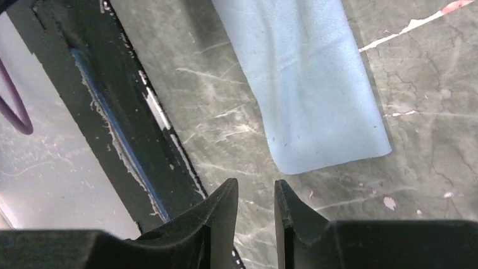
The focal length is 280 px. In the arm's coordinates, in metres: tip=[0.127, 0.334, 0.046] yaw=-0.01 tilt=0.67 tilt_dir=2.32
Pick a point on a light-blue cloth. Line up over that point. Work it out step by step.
Light-blue cloth: at (290, 35)
Where the gripper would land: (283, 160)
Error right in the image ≈ 0.003 m
Error up in the image ≈ 0.075 m
Image right, in the arm's axes = (cos(yaw), sin(yaw)) = (cos(-0.01), sin(-0.01)) = (1.000, -0.010)
Image up, in the arm's axes = (-sin(yaw), cos(yaw)) = (0.010, 1.000)
Move = error right · image right + error up · image up = 0.003 · (1.000, -0.010) + 0.075 · (0.010, 1.000) = (0.004, 0.075) m
New position = tip + move = (0.127, 0.334) + (0.004, 0.075) = (0.131, 0.409) m
Length of the move = √(0.004² + 0.075²) = 0.075 m
Lined up before moving (within 0.02 m)? 0.075 ≥ 0.02, so no
